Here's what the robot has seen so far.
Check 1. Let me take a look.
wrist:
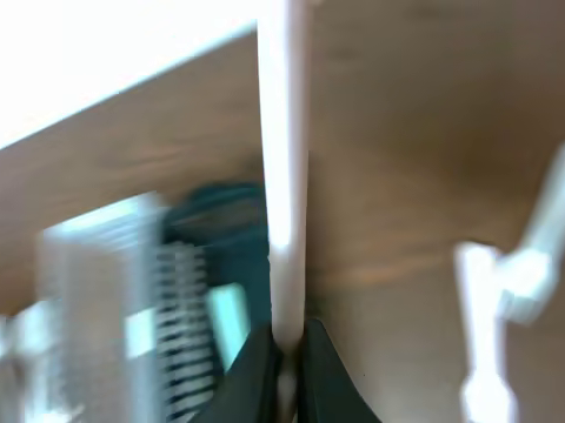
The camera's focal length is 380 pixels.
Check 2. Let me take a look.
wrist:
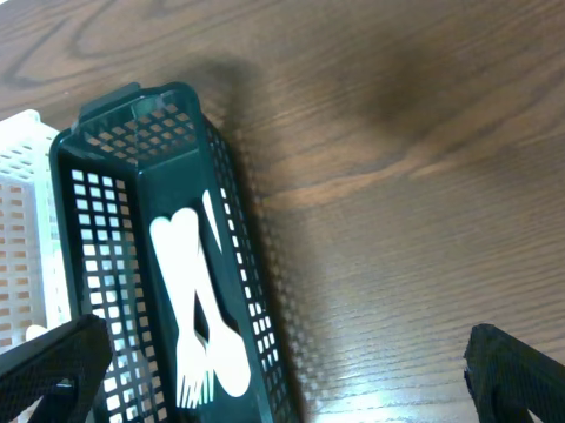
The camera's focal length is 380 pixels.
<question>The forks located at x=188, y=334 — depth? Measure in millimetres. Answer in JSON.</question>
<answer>{"result_mm": 311}</answer>
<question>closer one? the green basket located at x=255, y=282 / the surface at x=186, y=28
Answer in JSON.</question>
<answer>{"result": "green basket located at x=255, y=282"}</answer>
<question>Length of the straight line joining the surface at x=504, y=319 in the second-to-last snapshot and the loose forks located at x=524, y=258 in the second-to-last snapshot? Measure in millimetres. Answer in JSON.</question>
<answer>{"result_mm": 50}</answer>
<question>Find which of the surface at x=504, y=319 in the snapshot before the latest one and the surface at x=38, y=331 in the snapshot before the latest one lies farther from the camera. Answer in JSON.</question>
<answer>{"result": "surface at x=38, y=331 in the snapshot before the latest one"}</answer>
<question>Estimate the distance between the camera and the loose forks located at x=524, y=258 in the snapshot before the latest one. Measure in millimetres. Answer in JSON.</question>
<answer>{"result_mm": 296}</answer>
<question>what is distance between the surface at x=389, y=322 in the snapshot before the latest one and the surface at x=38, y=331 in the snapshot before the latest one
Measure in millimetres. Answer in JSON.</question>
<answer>{"result_mm": 414}</answer>
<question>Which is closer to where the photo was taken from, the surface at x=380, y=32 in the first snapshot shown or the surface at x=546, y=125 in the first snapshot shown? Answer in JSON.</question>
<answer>{"result": "surface at x=546, y=125 in the first snapshot shown"}</answer>
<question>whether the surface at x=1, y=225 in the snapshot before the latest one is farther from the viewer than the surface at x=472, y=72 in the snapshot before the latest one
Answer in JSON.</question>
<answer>{"result": true}</answer>
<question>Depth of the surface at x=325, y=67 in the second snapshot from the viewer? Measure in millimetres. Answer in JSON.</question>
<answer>{"result_mm": 322}</answer>
